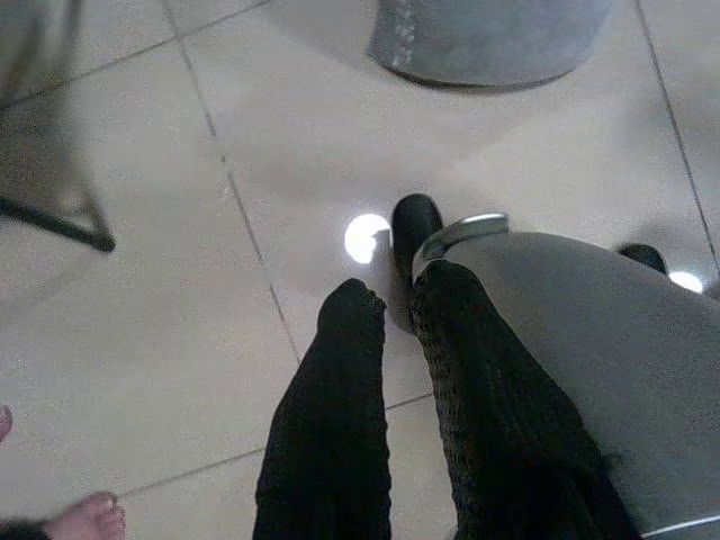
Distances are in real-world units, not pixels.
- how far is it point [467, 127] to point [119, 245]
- ~514 mm.
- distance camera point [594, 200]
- ~623 mm.
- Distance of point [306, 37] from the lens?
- ~597 mm.
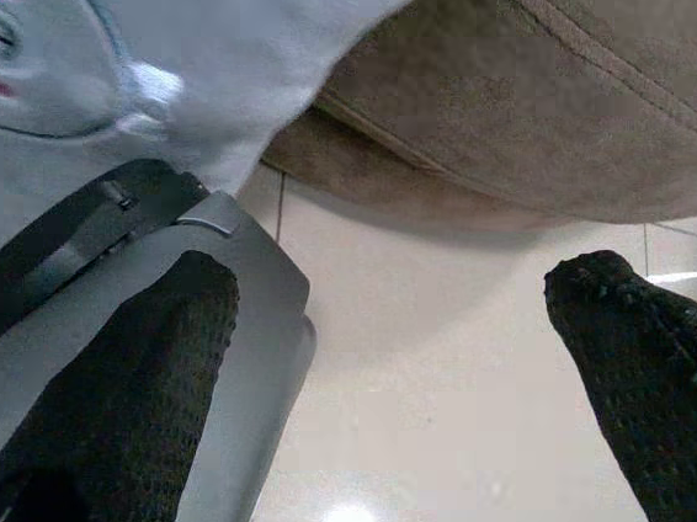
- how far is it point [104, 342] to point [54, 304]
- ~52 mm.
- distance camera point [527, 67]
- ~203 mm.
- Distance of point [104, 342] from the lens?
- ~71 mm.
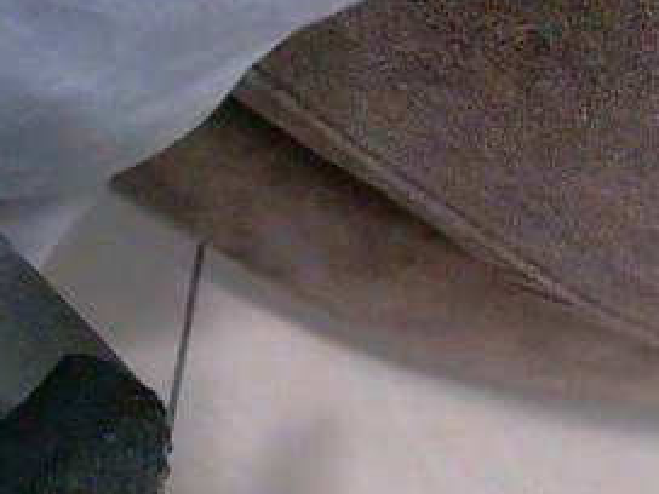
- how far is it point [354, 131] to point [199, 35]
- ~119 mm.
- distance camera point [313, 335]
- ~431 mm.
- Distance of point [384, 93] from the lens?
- ~202 mm.
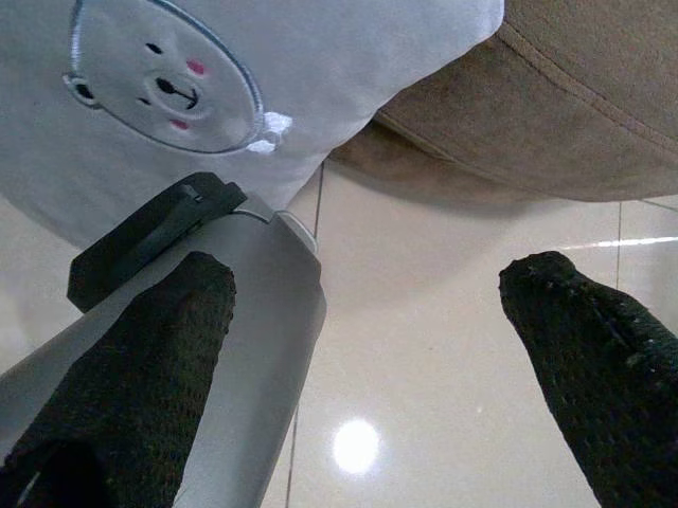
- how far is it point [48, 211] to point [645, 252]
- ~887 mm.
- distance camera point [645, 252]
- ~771 mm.
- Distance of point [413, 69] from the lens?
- ~174 mm.
